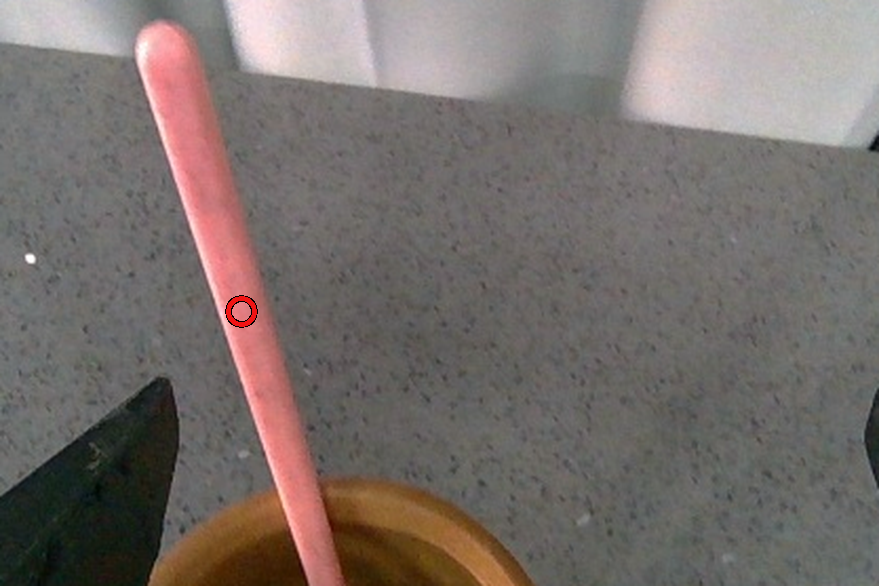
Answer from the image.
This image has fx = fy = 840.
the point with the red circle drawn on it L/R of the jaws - Left
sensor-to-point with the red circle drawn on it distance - 5.0 in
